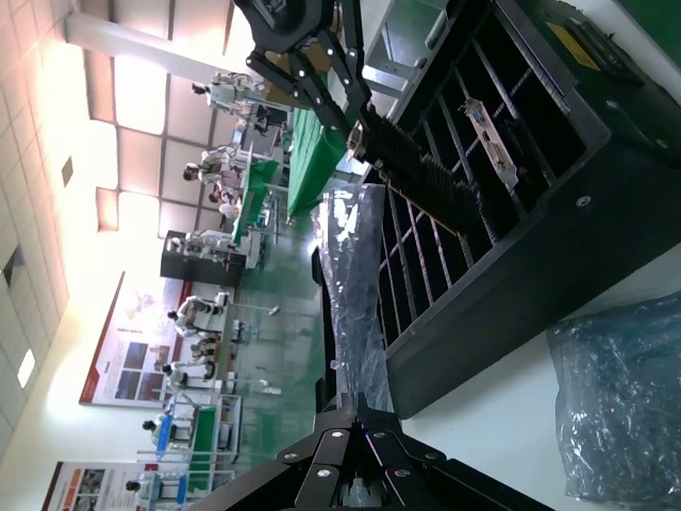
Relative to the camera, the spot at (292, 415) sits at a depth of 13.6 ft.
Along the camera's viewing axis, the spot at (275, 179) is 18.4 ft out.
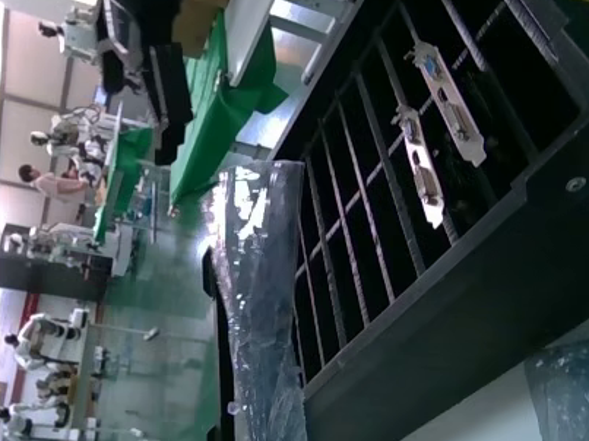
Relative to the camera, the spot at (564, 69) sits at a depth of 1.1 ft.
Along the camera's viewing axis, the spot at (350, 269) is 1.9 ft out.
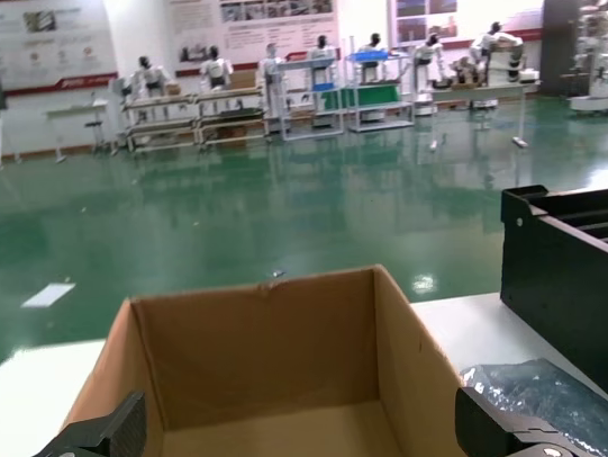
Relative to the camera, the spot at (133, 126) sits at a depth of 21.1 ft.
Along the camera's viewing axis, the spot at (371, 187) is 13.5 ft out.
